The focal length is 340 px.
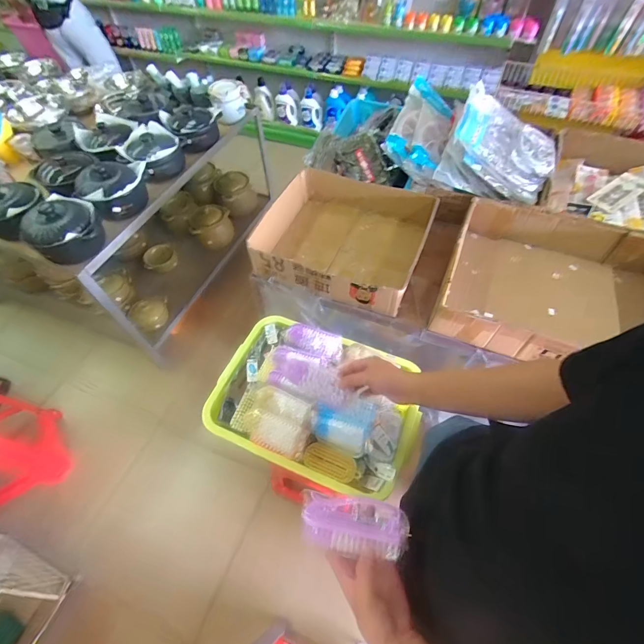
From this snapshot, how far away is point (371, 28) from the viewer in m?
2.119

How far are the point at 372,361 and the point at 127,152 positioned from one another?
4.490ft

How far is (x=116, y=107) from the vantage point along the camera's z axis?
1.623m

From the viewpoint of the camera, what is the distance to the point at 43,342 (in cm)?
174.9

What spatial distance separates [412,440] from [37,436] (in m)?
1.376

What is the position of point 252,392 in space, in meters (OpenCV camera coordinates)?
(-0.166, 0.168, 0.826)

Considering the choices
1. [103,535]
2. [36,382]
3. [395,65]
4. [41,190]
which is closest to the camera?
[41,190]

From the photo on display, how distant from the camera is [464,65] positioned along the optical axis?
207.4cm

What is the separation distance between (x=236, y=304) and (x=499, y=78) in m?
1.866

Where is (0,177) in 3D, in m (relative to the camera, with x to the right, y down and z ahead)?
(-1.261, -0.565, 1.347)

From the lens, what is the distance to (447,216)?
1072 millimetres

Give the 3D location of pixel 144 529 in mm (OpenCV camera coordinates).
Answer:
(-740, 862, 1431)

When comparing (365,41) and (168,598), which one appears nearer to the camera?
(168,598)

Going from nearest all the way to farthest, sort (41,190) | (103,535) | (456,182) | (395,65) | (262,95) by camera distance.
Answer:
(456,182), (41,190), (103,535), (395,65), (262,95)

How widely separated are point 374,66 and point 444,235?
1.691 m

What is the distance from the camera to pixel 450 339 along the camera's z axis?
37.09 inches

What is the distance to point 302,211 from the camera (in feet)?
4.220

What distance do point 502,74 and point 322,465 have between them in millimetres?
2212

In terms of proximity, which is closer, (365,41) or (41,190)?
(41,190)

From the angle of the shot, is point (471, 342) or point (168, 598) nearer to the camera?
point (471, 342)

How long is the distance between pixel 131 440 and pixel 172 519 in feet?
1.265

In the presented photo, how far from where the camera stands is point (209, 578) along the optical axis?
139.2 centimetres

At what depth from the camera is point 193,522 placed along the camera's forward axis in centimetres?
145.9
